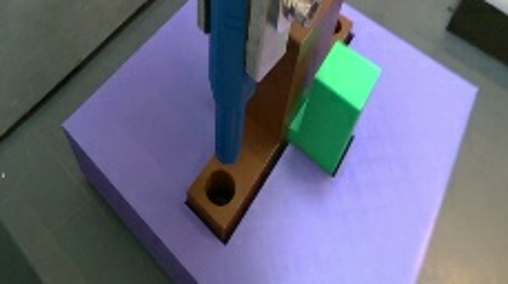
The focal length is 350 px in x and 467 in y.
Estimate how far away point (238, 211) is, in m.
0.220
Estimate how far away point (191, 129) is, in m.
0.250
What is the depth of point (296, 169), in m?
0.237
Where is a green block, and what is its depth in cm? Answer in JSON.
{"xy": [322, 129], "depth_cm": 22.0}
